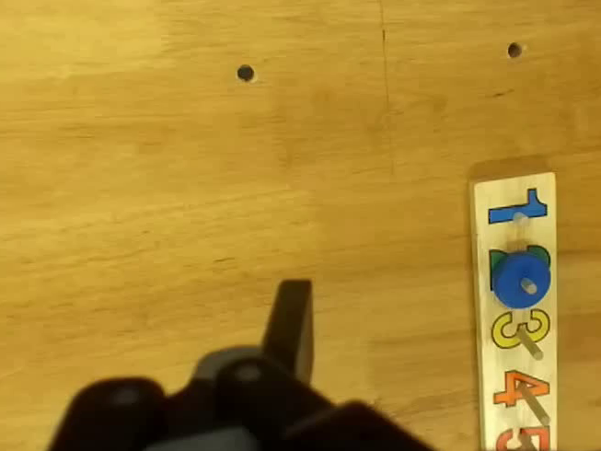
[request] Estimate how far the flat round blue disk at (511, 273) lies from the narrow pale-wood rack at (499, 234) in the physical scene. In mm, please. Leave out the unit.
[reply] 26
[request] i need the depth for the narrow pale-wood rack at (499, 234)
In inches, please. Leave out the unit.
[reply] 16.6
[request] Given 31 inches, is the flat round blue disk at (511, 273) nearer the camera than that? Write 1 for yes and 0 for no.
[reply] 1
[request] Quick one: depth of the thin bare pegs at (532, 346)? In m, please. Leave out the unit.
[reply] 0.426
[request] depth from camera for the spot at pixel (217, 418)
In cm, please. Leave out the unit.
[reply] 11.1
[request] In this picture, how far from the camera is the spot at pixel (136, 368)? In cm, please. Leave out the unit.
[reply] 43.7
